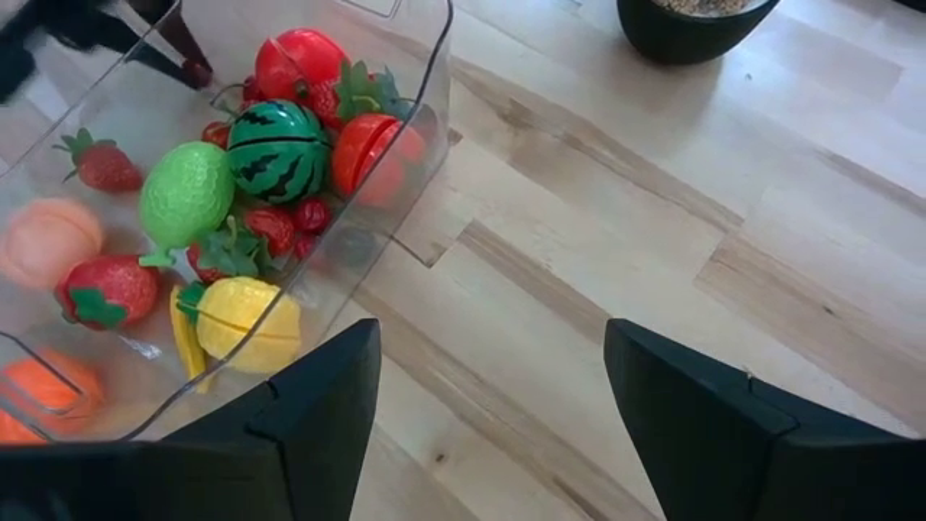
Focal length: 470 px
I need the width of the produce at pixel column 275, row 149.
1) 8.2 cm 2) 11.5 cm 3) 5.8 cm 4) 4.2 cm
3

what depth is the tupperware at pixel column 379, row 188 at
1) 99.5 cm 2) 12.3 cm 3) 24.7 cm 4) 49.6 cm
3

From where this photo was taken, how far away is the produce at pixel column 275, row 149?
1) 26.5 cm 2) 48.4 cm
1

